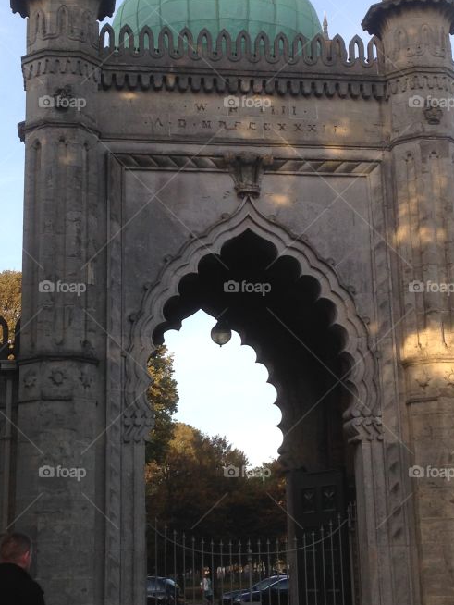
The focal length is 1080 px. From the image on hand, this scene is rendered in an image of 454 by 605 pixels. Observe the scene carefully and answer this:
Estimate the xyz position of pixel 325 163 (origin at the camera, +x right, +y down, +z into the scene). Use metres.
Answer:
(1.68, -2.39, 18.32)

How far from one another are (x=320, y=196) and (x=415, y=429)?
4213 millimetres

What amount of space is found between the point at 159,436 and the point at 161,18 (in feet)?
75.7

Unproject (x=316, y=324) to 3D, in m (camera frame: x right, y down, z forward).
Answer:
(1.75, 0.41, 21.00)

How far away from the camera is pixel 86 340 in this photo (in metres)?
16.5

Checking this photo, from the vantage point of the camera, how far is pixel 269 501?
141 ft

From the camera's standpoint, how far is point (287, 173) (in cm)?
1828

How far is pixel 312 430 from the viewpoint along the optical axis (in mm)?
22275

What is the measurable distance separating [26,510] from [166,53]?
310 inches

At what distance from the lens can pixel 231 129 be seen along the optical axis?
59.7ft

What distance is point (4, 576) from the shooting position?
650 centimetres

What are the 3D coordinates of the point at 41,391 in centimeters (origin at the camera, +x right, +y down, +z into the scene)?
(-276, 132, 1612)

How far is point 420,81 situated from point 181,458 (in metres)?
32.4

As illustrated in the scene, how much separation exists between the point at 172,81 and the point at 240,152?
168cm

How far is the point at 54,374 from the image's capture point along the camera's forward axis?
16.1 metres

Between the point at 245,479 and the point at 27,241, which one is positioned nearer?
the point at 27,241

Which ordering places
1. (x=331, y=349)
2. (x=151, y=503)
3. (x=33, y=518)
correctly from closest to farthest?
(x=33, y=518), (x=331, y=349), (x=151, y=503)

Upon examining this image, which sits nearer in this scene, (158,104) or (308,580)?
(158,104)

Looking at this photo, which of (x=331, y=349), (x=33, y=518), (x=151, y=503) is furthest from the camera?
(x=151, y=503)

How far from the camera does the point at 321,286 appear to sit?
18001mm

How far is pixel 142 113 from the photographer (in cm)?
1801

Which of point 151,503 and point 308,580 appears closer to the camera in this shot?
point 308,580

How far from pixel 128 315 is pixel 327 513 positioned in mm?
5555
